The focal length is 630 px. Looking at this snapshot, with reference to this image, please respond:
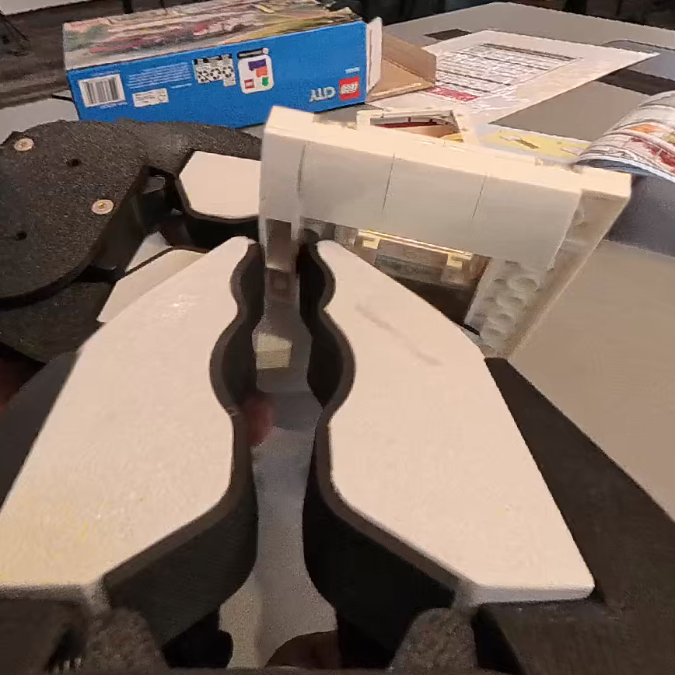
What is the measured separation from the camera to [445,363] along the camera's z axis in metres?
0.096

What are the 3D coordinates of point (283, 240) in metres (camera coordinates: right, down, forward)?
(-0.012, -0.022, 0.133)

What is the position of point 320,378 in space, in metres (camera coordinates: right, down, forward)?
(-0.003, 0.006, 0.105)

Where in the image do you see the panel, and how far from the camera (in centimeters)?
[432, 190], 11.4 centimeters

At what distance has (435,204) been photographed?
0.116 meters

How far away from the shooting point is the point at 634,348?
29.6 cm

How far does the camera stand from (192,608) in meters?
0.076

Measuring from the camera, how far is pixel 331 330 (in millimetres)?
101

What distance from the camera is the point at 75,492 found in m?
0.073

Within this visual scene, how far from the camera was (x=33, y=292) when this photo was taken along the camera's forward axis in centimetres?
14.9

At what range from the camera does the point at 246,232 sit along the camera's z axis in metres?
0.170

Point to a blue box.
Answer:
(214, 69)
